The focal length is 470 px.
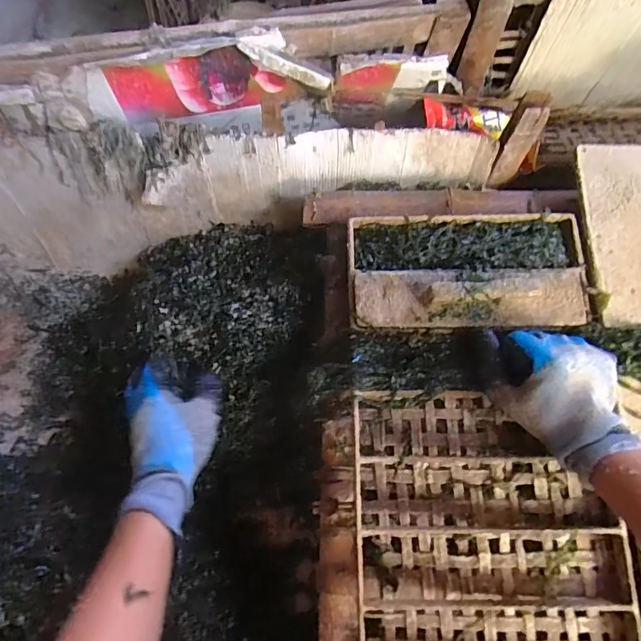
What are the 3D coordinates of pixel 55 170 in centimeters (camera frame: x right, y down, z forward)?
(-31.1, -17.6, 54.7)

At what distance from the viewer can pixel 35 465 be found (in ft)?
1.816

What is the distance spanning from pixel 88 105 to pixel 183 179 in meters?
0.120

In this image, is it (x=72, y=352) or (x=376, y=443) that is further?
(x=72, y=352)

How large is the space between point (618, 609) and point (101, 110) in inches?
27.41

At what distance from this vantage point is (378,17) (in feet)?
1.651

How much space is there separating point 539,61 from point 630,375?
1.285ft

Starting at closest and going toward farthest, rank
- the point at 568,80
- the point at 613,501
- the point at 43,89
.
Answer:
the point at 613,501 → the point at 43,89 → the point at 568,80

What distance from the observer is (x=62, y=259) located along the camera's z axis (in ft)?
2.189

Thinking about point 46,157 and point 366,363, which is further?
point 46,157

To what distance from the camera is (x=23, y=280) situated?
66.5 centimetres

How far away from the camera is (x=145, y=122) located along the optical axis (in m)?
0.540

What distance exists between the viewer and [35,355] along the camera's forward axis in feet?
2.109

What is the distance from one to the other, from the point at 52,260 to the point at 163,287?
0.724 feet

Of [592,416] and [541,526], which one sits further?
[541,526]

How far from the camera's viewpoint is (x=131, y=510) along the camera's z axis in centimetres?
37.8

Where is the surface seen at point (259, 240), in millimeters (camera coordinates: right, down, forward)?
(-79, -104, 605)

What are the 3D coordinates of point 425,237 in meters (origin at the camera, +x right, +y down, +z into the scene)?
(0.108, -0.085, 0.477)

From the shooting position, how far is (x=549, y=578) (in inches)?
16.13

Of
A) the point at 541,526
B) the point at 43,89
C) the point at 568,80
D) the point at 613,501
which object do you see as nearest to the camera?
the point at 613,501

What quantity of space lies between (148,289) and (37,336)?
0.215m

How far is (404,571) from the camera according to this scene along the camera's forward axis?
0.424m

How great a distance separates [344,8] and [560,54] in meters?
0.265
